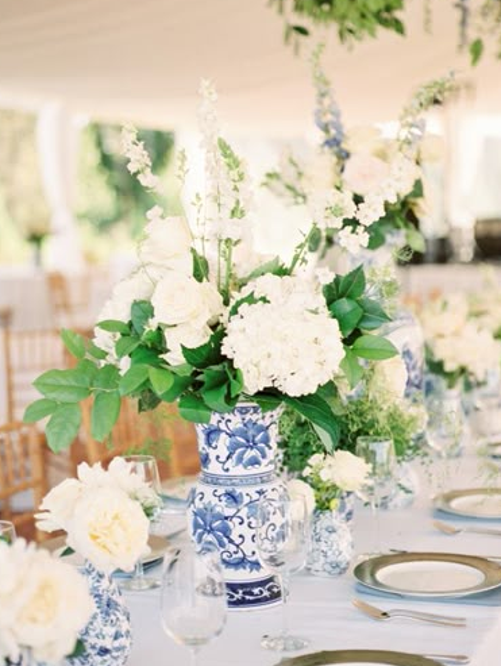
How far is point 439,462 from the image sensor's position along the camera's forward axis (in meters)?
2.78

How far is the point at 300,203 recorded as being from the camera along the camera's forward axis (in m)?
2.82

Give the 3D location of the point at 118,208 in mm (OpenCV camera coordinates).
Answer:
(-2164, -2031, 19240)

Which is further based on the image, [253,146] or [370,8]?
[253,146]

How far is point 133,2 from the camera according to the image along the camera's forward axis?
607 centimetres

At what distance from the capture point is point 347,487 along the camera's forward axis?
2.01m

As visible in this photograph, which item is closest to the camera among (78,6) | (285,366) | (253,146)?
(285,366)

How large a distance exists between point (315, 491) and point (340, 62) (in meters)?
7.50

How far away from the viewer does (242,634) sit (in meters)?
1.77

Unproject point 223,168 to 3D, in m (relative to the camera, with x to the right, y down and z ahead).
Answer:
(-0.04, -0.25, 1.79)

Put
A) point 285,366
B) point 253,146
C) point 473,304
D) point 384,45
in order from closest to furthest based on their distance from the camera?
point 285,366
point 473,304
point 384,45
point 253,146

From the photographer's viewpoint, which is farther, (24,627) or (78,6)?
(78,6)

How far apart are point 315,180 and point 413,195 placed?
0.28 meters

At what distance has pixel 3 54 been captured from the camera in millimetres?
7613

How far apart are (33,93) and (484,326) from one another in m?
7.24

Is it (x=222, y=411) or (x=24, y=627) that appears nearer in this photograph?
(x=24, y=627)

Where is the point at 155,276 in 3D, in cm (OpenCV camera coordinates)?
(-15, -9, 188)

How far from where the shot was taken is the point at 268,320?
68.0 inches

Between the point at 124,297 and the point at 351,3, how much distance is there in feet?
4.88

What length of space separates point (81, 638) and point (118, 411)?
1.44 feet

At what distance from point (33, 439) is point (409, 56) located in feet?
23.0

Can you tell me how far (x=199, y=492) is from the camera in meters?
1.93

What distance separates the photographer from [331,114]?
276cm
